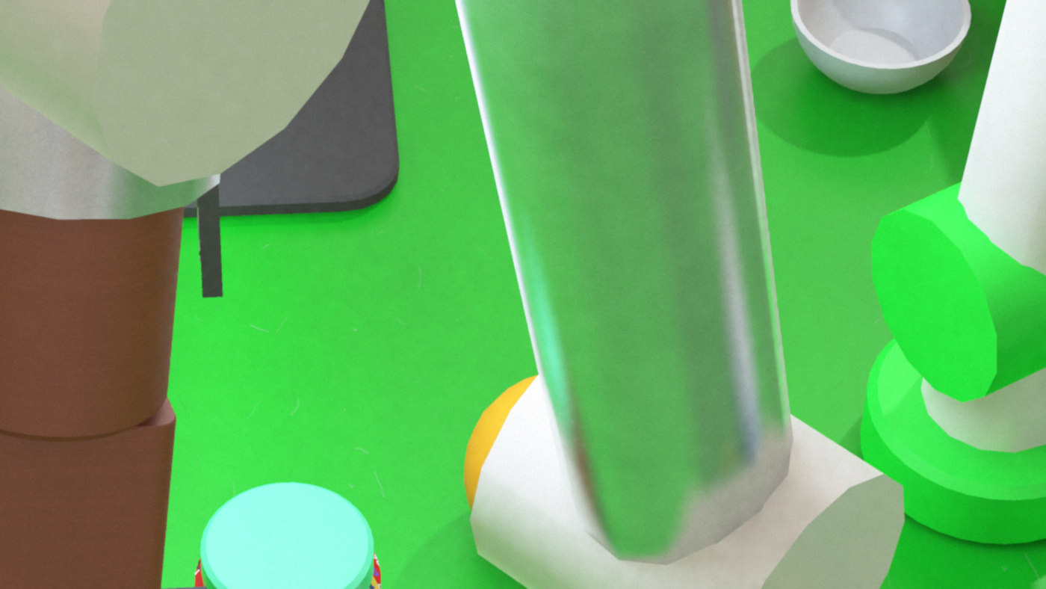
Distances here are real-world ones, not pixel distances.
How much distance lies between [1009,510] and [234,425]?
0.322 m

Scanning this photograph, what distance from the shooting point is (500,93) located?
1.003m

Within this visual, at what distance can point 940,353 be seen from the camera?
55.43 inches

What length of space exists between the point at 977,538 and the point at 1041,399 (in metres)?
0.066

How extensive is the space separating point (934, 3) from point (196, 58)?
0.862 meters

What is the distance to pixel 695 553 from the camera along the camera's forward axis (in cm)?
119.0

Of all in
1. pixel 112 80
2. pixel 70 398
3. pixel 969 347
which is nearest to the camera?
pixel 112 80

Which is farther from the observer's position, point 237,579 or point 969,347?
point 969,347

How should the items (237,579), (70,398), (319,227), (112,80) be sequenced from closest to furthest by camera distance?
(112,80) < (70,398) < (237,579) < (319,227)

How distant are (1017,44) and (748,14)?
393mm

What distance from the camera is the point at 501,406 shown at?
141.4 centimetres

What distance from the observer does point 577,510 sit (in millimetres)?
1202

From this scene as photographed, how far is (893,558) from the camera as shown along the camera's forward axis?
4.768ft

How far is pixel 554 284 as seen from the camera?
42.26 inches

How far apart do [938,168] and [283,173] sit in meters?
0.295

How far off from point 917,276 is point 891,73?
232mm

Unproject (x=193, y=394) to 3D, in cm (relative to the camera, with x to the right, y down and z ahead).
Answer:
(-13.8, 4.2, 150.5)

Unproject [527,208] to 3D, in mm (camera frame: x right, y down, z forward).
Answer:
(1, -25, 1047)

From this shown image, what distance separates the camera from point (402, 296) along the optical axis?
1549 millimetres

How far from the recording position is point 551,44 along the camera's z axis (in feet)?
3.171

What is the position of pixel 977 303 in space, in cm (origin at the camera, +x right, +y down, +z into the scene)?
(17.4, 0.3, 136.9)

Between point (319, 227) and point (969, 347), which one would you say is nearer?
point (969, 347)

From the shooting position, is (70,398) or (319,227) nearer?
(70,398)
